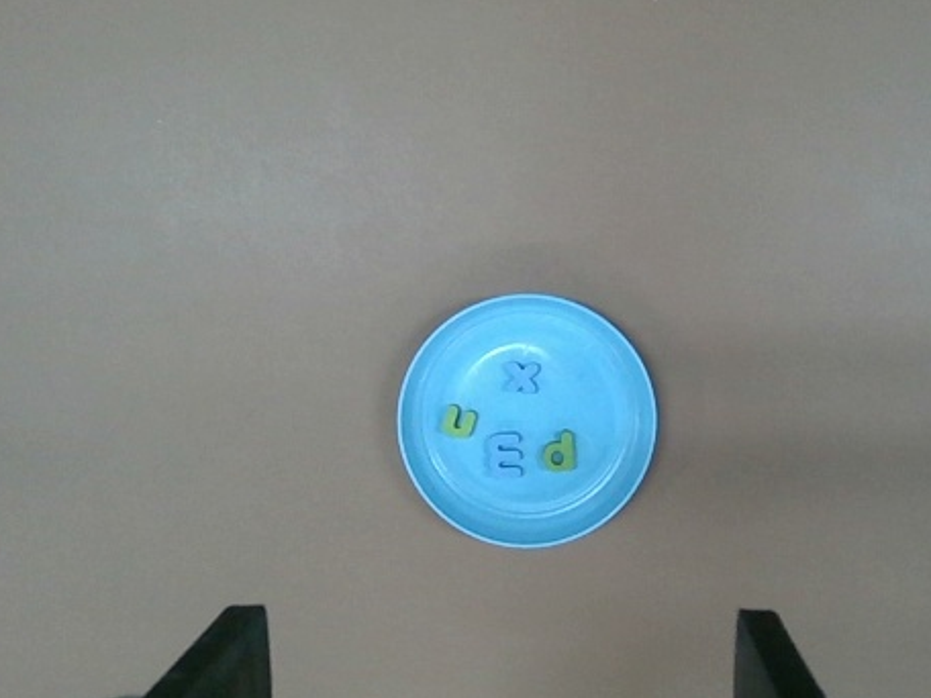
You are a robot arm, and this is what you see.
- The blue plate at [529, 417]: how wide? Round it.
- ~20 cm.
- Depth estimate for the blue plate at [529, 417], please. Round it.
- ~63 cm.
